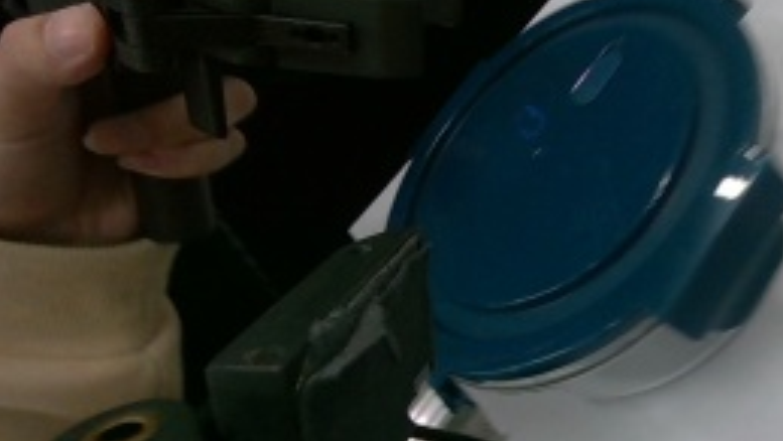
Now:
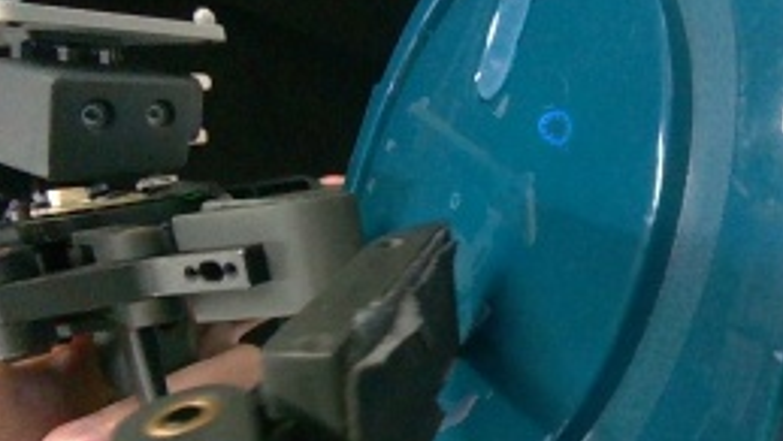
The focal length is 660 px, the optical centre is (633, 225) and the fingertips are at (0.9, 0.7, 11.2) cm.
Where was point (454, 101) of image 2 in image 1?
[553, 93]
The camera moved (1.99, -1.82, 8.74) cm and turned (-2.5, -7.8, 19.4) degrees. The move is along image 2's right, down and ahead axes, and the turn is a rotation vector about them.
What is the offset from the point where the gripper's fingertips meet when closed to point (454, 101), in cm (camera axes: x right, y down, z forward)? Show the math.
Same point in image 1: (553, 93)
Lens distortion: small
With the camera's turn undone = (553, 93) rotated by (2.5, 7.8, -19.4) degrees = (597, 84)
Parallax in x = 597 − 454 = 143 px
Pixels from centre = 597 − 633 = -36 px
Depth = (focal length × move right − pixels from centre × move ahead) / parallax = (660 × 1.99 − (-36) × 8.74) / 143 = (1313.4 − (-314.64)) / 143 = 1628.04 / 143 = 11.4 cm
Right of the camera = (x − centre x) × depth / focal length = (454 − 633) × 11.4 / 660 = -3.1 cm
Down from the camera = (y − centre y) × depth / focal length = (101 − 225) × 11.4 / 660 = -2.1 cm
From the fingertips = (right, down, depth) − fingertips = (-3.1, -2.1, 11.4) − (0.9, 0.7, 11.2) = (-4.0, -2.8, 0.2) cm
Between the fingers? no
